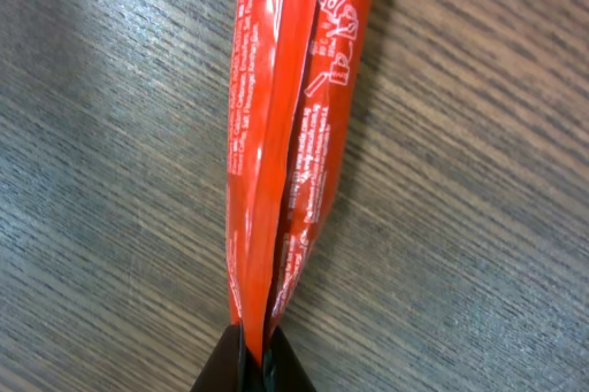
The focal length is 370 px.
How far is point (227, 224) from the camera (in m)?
0.085
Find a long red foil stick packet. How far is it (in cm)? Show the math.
Pixel: (297, 44)
Edge pixels: (228, 175), (337, 184)
Apparent span = √((337 − 228)² + (184 − 175)²) = 109 px
Real span ≈ 2.4 cm
Distance from the camera = focal length × real span ÷ apparent span = 370 × 2.4 ÷ 109 = 8.1 cm
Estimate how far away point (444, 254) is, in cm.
9.1
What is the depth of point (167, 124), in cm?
9.2
